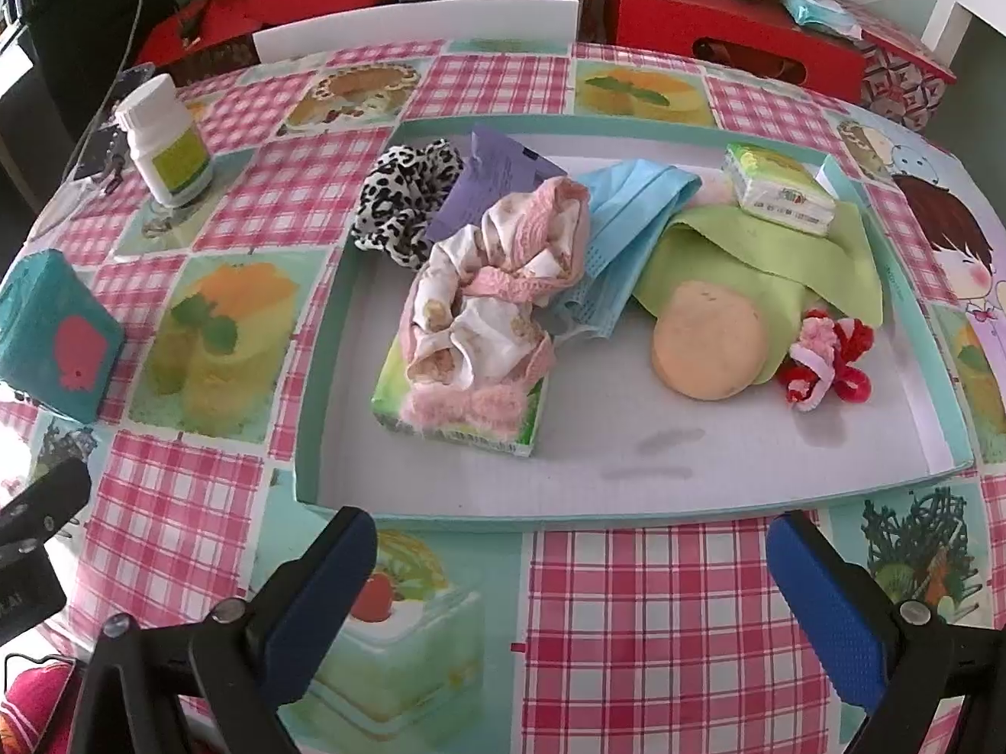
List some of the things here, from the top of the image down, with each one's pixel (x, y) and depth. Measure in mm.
1. purple packet: [498, 165], 231 mm
2. green tissue pack: [769, 185], 192 mm
3. leopard print scrunchie: [405, 185], 200 mm
4. blue face mask: [631, 203], 190 mm
5. green cloth: [781, 269], 200 mm
6. beige round sponge: [709, 343], 184 mm
7. green tissue pack: [391, 388], 169 mm
8. shallow white tray: [613, 443], 189 mm

